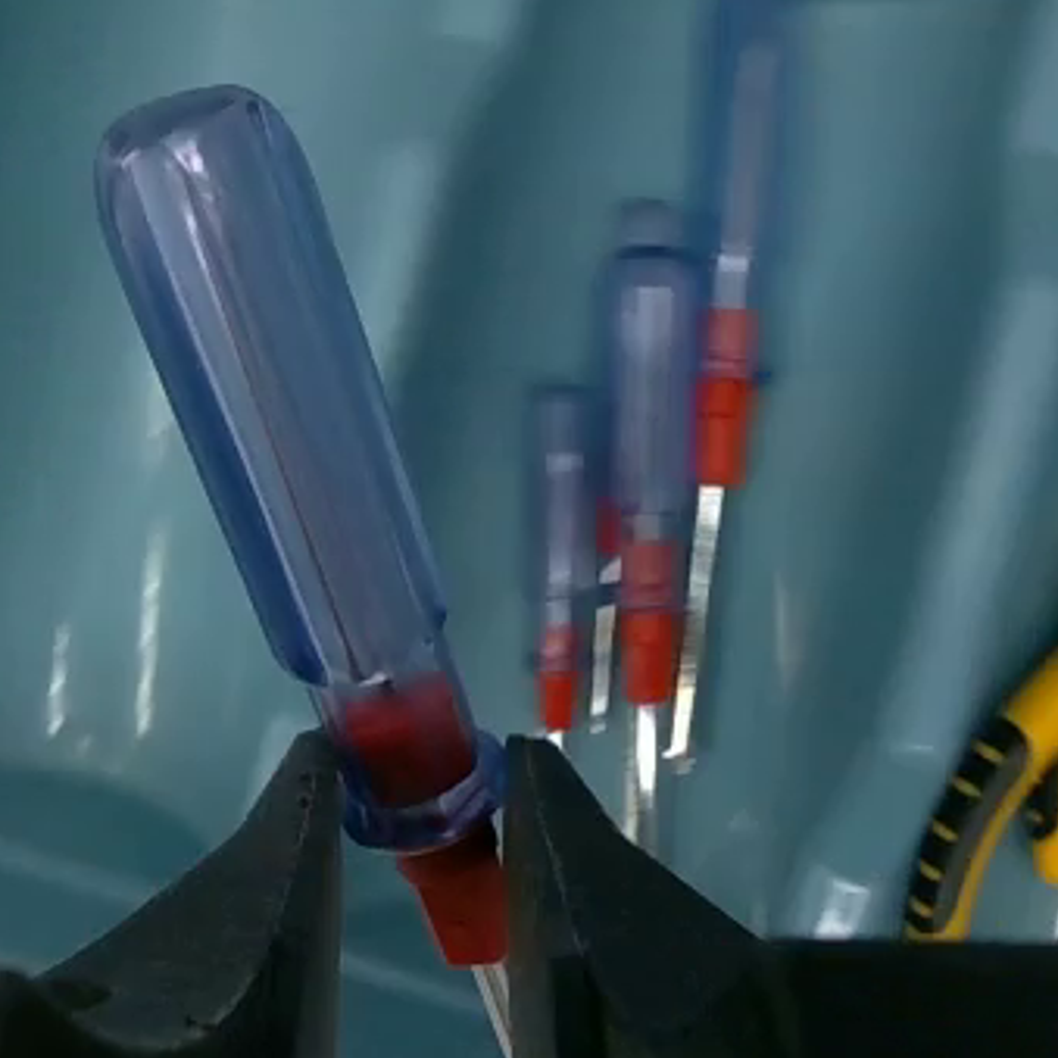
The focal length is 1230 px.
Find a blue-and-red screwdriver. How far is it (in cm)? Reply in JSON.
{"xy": [216, 229], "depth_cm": 11.1}
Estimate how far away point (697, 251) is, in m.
0.286
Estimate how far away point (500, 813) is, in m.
0.143
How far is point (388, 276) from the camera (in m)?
0.242
